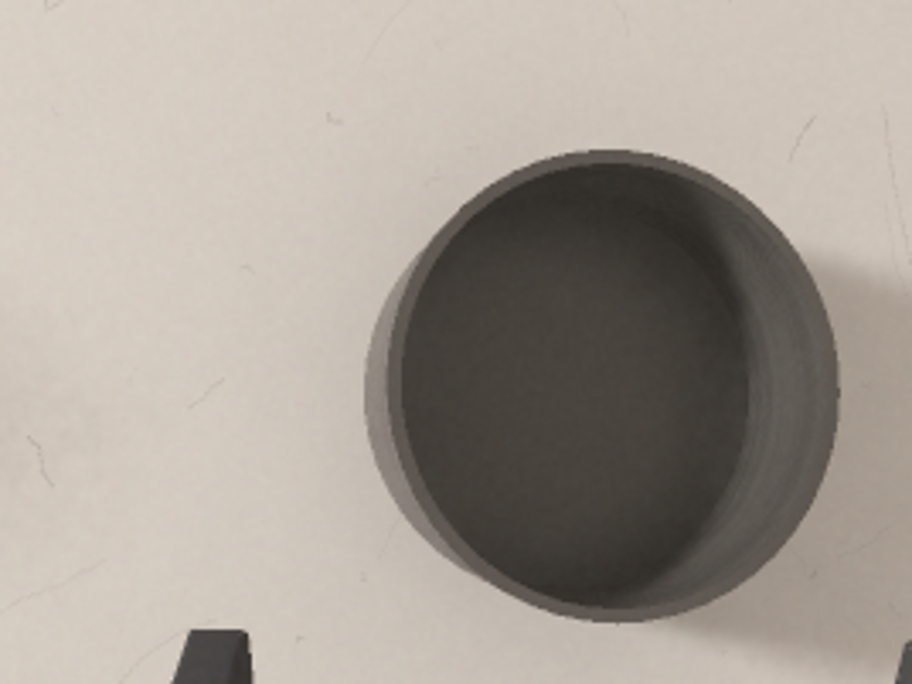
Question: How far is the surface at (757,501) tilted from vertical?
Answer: Around 0 degrees

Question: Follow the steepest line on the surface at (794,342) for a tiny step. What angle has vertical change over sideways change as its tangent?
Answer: Around 90 degrees

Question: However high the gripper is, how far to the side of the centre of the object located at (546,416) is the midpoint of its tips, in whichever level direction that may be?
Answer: Around 6.1 centimeters

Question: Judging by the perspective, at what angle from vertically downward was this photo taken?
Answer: Around 12 degrees

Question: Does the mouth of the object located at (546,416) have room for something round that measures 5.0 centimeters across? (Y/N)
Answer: Y

